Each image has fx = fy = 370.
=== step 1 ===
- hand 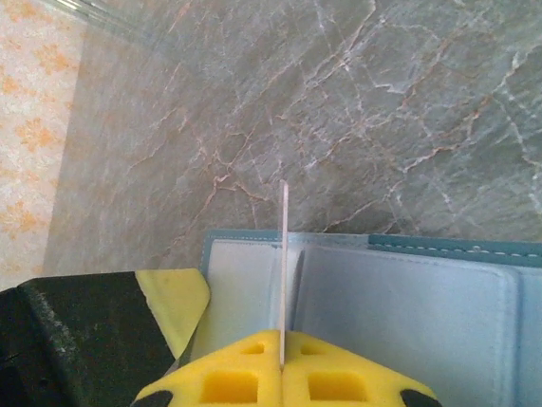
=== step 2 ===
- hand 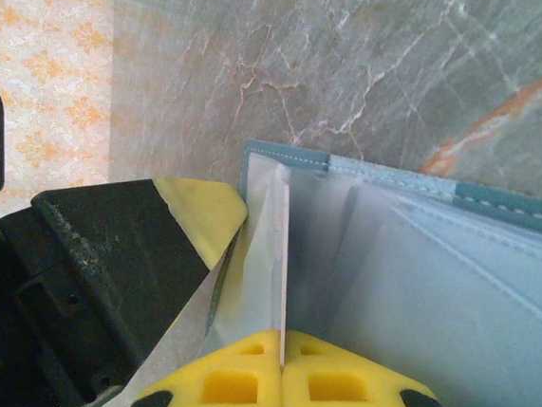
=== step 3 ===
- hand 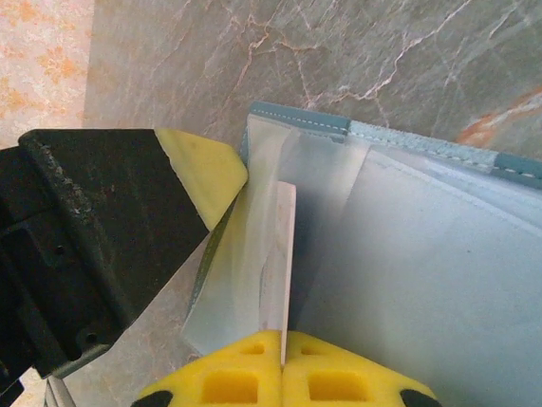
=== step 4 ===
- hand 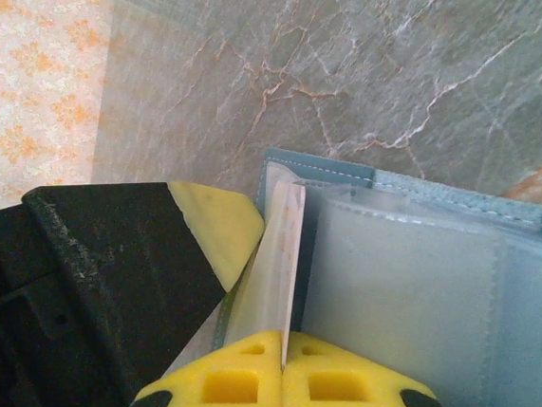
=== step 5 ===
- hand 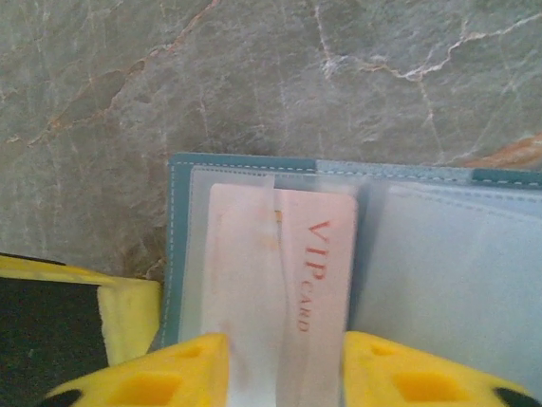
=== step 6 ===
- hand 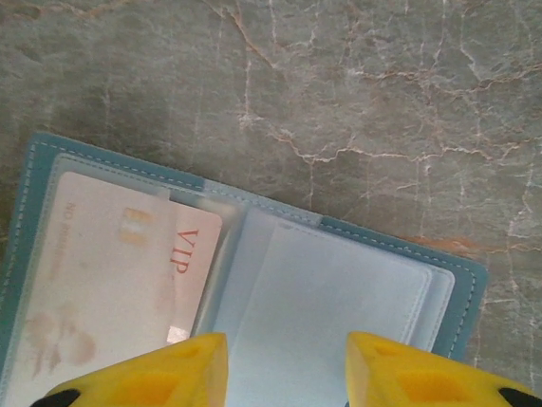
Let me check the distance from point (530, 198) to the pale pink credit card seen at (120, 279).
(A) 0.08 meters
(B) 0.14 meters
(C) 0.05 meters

(B)

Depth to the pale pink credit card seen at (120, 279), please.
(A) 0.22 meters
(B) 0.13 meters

(B)

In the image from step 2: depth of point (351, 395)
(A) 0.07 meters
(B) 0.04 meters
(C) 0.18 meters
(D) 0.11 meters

(A)

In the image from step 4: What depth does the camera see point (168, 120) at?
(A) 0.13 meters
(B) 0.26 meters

(B)

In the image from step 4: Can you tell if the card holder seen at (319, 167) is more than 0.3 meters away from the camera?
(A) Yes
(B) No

(B)

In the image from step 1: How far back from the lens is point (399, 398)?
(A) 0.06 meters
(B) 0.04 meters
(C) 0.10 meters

(A)

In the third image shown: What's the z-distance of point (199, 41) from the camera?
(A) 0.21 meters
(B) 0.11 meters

(A)

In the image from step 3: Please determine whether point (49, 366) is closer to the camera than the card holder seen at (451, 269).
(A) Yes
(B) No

(B)

